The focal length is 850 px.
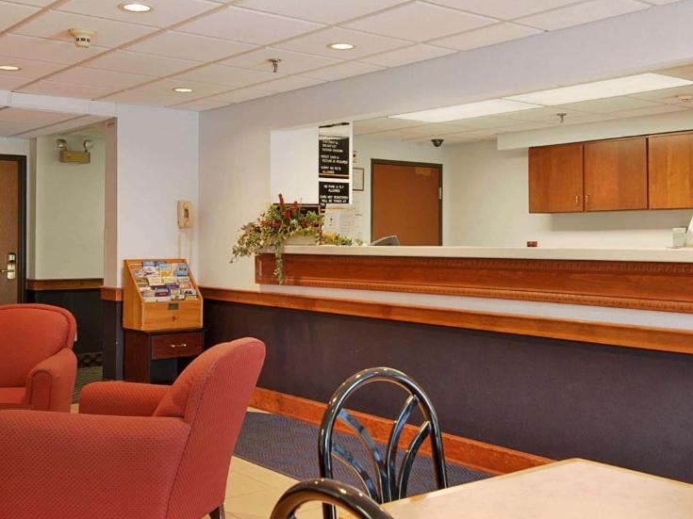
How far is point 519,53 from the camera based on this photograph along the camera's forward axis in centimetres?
485

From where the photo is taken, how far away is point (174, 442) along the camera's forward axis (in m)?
3.46

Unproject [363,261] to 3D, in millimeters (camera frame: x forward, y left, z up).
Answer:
(5911, -117, -13)

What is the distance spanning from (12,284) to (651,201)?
6334 mm

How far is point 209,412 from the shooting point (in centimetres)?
362

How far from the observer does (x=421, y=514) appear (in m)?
1.77

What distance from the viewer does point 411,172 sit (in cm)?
940

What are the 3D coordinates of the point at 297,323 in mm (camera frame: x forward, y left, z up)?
(6560, 377, -492)

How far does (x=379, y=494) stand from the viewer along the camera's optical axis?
2169 millimetres

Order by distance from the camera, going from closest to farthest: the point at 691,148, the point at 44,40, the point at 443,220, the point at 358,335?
1. the point at 44,40
2. the point at 358,335
3. the point at 691,148
4. the point at 443,220

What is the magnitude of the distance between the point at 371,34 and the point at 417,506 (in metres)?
3.42

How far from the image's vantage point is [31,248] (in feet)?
29.1

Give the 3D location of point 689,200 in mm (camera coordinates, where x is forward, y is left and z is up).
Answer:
(7129, -2854, 494)

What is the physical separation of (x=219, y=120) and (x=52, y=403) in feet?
10.9

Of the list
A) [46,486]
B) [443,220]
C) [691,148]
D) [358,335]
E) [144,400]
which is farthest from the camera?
[443,220]

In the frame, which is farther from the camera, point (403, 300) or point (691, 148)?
point (691, 148)

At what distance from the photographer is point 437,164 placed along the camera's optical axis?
9665mm

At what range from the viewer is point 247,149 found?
23.0 ft

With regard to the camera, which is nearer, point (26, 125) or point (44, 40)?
point (44, 40)

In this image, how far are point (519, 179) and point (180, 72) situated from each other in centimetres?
423

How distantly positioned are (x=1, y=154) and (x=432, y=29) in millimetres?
5734

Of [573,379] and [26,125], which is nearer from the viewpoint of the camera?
[573,379]

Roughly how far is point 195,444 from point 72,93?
4.05m
